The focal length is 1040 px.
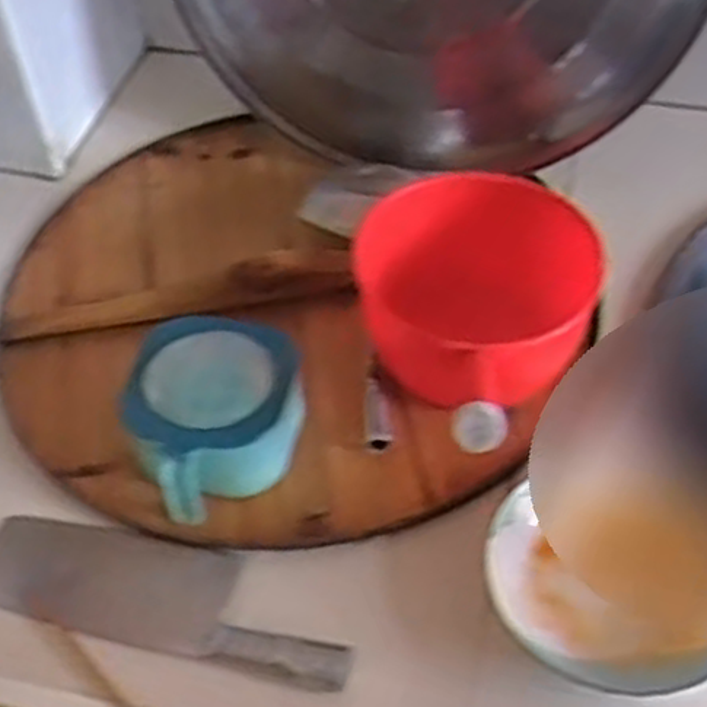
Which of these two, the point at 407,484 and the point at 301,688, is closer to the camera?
the point at 301,688

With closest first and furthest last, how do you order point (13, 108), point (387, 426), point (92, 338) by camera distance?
1. point (387, 426)
2. point (92, 338)
3. point (13, 108)

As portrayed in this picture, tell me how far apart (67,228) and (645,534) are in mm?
581

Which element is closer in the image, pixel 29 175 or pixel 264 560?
pixel 264 560

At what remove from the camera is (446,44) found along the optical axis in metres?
0.947

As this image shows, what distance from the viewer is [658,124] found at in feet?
3.300

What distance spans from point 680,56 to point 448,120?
0.216 m

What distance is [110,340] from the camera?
0.917 meters

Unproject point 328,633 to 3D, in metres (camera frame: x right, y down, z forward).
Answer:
(-0.017, 0.194, 0.719)

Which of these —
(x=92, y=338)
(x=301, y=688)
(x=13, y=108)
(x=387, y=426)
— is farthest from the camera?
(x=13, y=108)

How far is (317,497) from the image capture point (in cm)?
79.5

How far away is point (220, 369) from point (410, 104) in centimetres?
34.8

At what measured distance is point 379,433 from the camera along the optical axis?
812mm

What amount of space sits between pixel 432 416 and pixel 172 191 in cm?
38.9

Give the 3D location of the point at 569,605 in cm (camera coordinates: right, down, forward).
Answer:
(15.4, 18.0, 73.7)

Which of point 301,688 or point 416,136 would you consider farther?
point 416,136

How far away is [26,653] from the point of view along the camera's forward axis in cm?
73.5

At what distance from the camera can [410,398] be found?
33.45 inches

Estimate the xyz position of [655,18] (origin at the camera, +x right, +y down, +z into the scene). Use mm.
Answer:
(272, -302, 942)

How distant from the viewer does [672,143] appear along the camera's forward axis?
3.288ft

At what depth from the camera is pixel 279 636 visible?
72.1 cm

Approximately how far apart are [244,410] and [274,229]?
0.294m

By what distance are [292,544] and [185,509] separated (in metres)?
0.083
